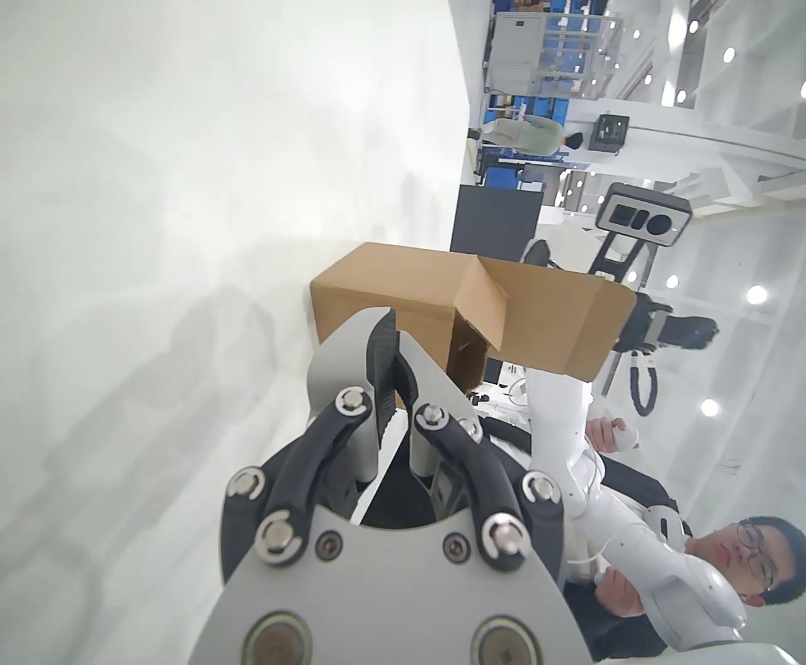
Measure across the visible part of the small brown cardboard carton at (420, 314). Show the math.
Real size ~ 18.8 cm
Opposite edges: (312, 296), (611, 347)
Size in the image = sqrt((611 - 312)**2 + (347 - 296)**2) = 303 px
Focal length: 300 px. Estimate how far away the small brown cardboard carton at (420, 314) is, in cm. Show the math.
Distance = focal length * real size / size in the image = 300 * 18.8 / 303 = 18.6 cm
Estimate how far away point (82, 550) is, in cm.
7.4
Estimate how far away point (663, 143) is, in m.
4.925
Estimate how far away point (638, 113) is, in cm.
495.6
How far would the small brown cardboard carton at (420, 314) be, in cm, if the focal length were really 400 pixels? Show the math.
Distance = focal length * real size / size in the image = 400 * 18.8 / 303 = 24.8 cm
